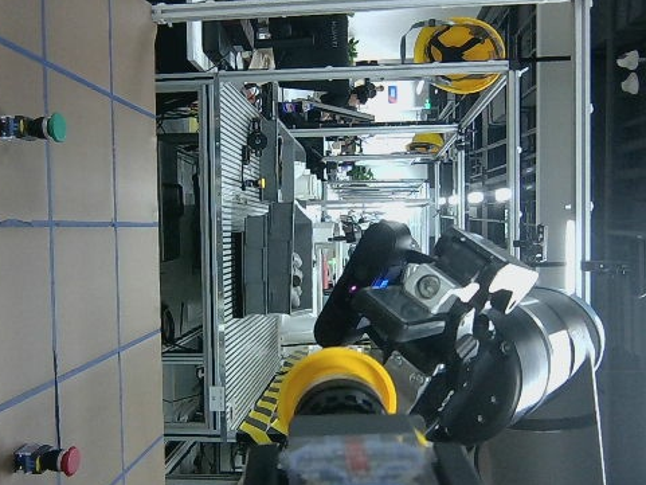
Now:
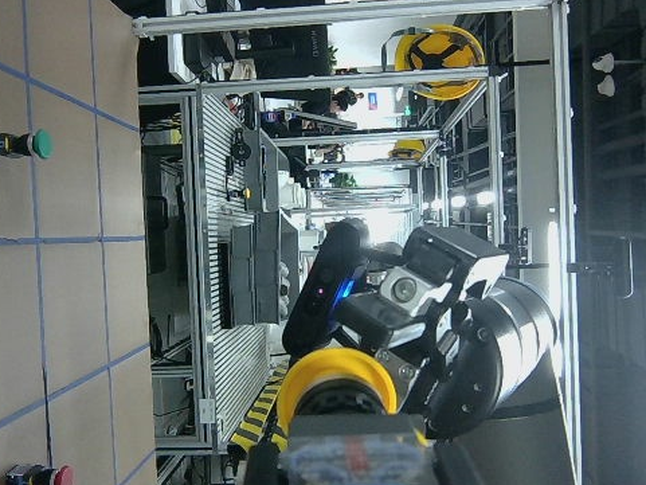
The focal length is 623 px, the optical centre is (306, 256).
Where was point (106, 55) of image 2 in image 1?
[124, 41]
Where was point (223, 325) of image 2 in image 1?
[235, 314]
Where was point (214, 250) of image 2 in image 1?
[227, 239]
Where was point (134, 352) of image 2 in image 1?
[145, 338]
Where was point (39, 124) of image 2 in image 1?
[55, 107]
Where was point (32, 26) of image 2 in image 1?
[51, 9]
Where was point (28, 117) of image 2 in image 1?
[44, 100]
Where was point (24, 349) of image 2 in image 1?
[35, 331]
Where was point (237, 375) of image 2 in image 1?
[247, 364]
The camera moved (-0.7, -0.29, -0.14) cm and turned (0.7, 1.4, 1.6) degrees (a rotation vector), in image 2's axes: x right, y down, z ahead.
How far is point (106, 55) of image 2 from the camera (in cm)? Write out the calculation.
Match in image 1: (124, 41)
Lens distortion: small
Without the rotation = (124, 41) rotated by (-0.7, -1.4, -1.6) degrees = (102, 53)
Disparity in x = 102 - 106 = -4 px, too small to triangulate
Depth by eye ~ 121.9 cm
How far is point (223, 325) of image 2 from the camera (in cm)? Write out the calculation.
Match in image 1: (235, 314)
Lens distortion: small
Without the rotation = (235, 314) rotated by (-0.7, -1.4, -1.6) degrees = (221, 324)
Disparity in x = 221 - 223 = -2 px, too small to triangulate
Depth by eye ~ 219.8 cm
